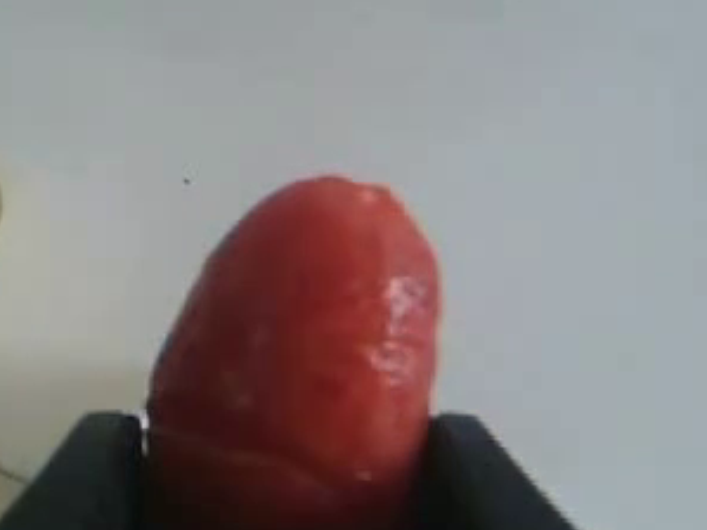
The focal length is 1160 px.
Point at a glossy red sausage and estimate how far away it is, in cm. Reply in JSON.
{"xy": [294, 367], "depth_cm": 10.1}
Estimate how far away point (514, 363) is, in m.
0.408
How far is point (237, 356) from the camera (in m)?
0.104
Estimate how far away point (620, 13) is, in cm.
35.1
